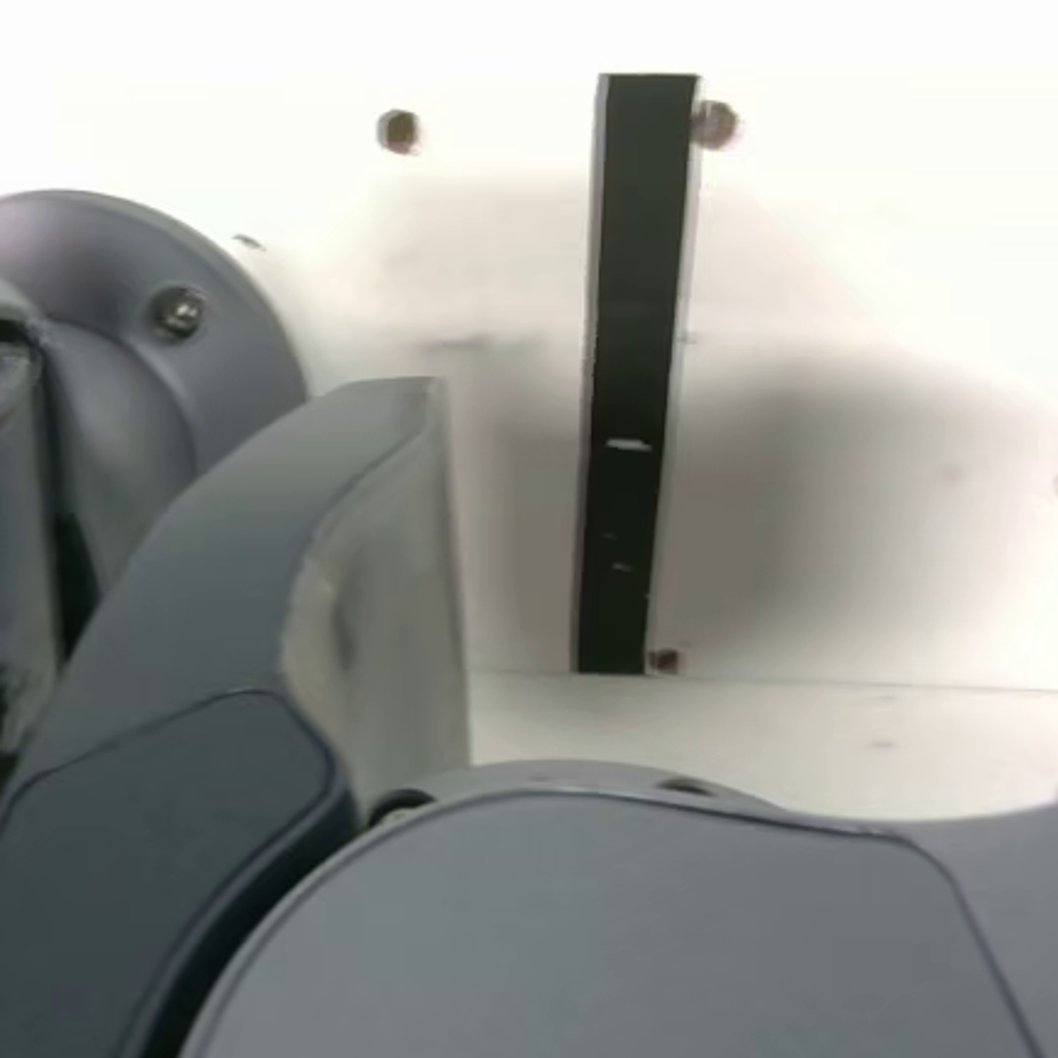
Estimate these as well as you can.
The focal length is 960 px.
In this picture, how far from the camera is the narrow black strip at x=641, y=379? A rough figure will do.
Approx. 22 cm
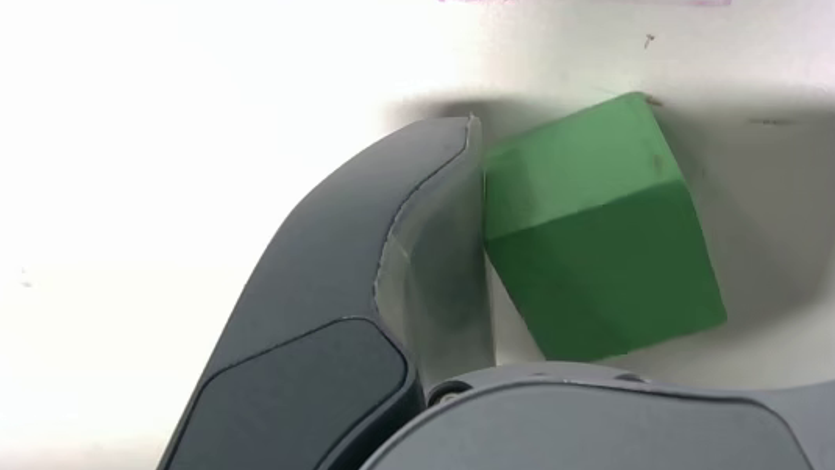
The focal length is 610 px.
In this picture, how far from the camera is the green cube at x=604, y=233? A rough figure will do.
Approx. 12 cm
